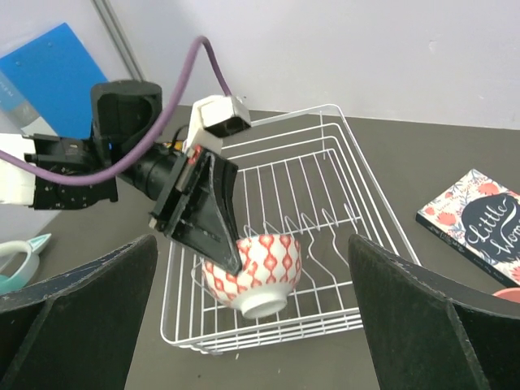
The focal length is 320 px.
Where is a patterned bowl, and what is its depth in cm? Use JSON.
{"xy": [257, 292], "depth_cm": 31.3}
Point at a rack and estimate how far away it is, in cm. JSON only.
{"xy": [305, 184], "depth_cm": 63.8}
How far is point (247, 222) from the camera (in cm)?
60.0
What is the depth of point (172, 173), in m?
0.320
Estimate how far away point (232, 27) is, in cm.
72.7
